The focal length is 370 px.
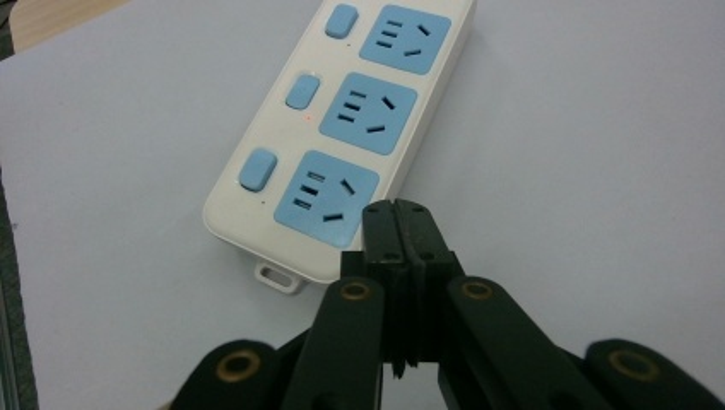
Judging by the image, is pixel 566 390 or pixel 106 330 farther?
pixel 106 330

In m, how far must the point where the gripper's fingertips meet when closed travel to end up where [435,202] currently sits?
0.067

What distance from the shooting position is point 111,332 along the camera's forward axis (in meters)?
0.173

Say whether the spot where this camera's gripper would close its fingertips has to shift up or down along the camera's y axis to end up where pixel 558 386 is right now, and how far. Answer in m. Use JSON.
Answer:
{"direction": "down", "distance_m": 0.018}

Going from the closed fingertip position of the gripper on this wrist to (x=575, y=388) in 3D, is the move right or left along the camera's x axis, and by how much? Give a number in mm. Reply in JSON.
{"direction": "right", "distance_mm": 18}

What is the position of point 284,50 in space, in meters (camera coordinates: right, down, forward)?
(-0.044, -0.090, 0.216)

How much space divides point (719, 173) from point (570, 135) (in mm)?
63

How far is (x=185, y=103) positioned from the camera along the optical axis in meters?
0.212

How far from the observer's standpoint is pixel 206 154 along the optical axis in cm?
19.9

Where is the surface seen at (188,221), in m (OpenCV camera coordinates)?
(-0.087, 0.009, 0.187)

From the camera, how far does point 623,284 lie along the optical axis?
0.153 metres

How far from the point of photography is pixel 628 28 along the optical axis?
19.3 cm

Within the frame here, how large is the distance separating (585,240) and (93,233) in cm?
24.0

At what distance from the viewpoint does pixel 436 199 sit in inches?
6.87

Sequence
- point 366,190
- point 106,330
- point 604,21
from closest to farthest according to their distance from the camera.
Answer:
1. point 366,190
2. point 106,330
3. point 604,21

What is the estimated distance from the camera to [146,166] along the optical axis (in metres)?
0.201

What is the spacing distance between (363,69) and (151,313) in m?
0.151

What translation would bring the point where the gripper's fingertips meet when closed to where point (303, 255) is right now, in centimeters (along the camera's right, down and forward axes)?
(-3.3, 1.3, 3.1)

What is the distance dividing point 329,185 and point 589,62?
150mm

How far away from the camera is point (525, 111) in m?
0.184

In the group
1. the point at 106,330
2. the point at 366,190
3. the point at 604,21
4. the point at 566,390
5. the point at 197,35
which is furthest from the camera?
the point at 197,35

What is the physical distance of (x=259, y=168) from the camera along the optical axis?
156 millimetres

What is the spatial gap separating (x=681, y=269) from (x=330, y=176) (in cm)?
15.1

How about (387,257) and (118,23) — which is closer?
(387,257)

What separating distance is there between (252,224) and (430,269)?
0.092m

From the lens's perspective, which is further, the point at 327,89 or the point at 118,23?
the point at 118,23

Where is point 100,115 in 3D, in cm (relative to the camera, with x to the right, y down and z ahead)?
(-15.5, -5.3, 21.8)
